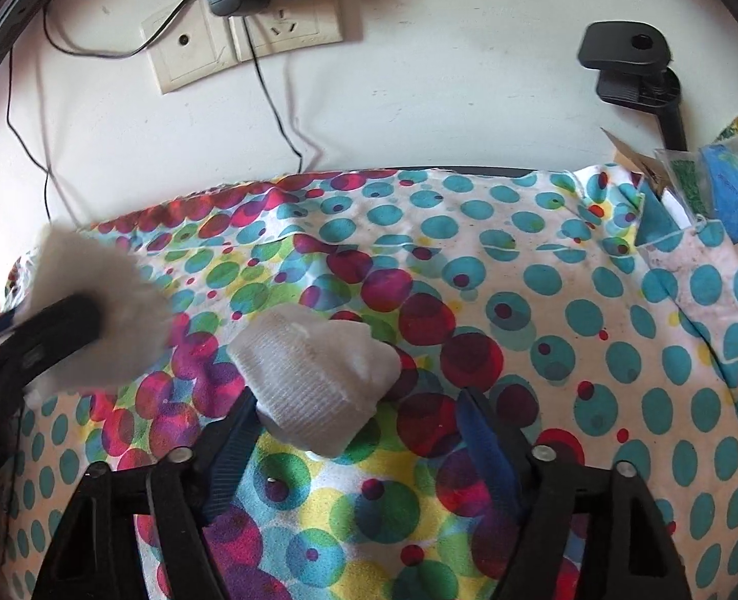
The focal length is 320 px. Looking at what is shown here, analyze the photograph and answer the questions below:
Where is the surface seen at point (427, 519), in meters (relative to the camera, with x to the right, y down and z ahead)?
(0.022, 0.079, 0.092)

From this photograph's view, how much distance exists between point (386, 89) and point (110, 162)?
310 millimetres

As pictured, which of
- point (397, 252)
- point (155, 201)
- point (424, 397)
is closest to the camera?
point (424, 397)

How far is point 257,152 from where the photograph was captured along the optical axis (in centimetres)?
25.8

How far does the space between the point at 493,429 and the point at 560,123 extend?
0.897ft

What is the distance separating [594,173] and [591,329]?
0.15m

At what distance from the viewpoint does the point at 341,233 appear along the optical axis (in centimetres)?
20.1

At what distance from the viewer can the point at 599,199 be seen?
0.20 m

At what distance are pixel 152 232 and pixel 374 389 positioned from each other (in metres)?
0.27

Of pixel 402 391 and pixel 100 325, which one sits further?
pixel 402 391

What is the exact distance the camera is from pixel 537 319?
14.3 cm

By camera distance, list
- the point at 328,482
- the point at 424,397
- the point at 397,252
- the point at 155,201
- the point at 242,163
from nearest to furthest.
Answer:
1. the point at 328,482
2. the point at 424,397
3. the point at 397,252
4. the point at 242,163
5. the point at 155,201

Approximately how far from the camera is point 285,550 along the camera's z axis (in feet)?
0.29

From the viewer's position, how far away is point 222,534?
9.1cm

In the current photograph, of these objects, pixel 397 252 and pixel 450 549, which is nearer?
pixel 450 549

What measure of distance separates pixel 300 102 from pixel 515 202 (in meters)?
0.19

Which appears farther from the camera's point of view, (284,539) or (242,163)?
(242,163)

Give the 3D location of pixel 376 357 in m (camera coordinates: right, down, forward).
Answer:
(0.003, 0.018, 0.099)

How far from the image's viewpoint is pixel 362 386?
0.299ft

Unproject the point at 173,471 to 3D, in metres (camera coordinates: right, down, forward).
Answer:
(-0.049, 0.043, 0.059)

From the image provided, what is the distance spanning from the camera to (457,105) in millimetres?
218

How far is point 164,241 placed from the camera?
9.28 inches

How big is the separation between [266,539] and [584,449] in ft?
0.44
